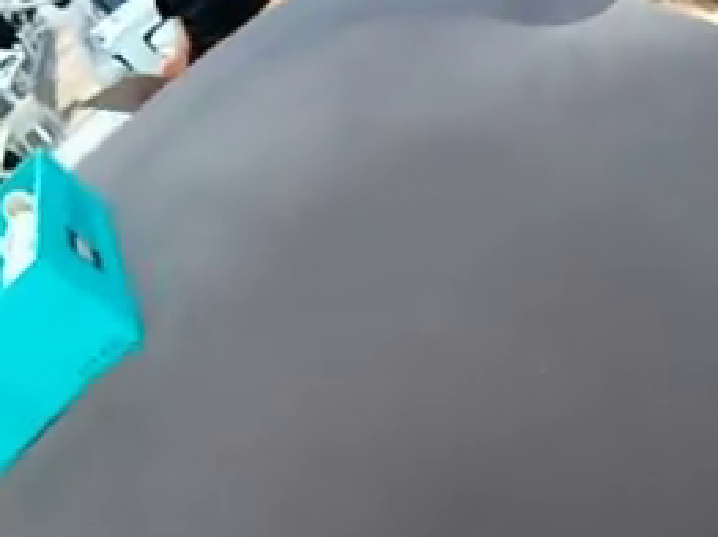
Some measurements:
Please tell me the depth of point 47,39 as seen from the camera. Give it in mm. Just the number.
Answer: 4714
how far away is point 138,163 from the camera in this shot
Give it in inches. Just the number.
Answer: 33
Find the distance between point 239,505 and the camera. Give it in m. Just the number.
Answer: 0.36
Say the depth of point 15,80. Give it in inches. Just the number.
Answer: 158
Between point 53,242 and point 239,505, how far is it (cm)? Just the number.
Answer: 31
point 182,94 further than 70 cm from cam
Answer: Yep
